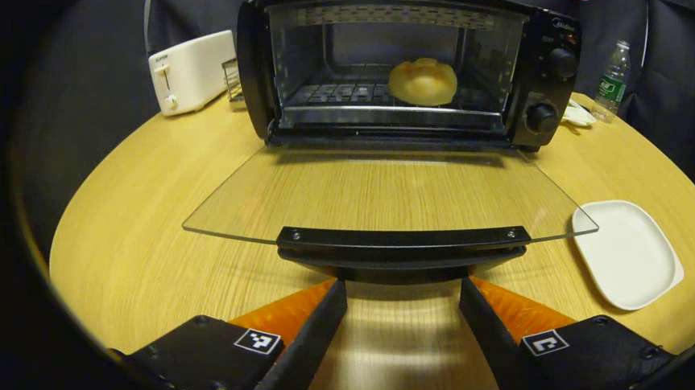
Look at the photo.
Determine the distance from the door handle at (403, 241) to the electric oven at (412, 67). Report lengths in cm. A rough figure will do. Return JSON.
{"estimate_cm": 20}
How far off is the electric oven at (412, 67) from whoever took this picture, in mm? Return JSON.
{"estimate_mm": 216}
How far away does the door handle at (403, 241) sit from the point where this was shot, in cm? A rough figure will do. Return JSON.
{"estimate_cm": 11}
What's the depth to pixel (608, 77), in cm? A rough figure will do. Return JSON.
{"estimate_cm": 23}
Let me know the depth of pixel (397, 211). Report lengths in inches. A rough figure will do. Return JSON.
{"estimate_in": 8}
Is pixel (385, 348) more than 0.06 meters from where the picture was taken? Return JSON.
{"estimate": true}
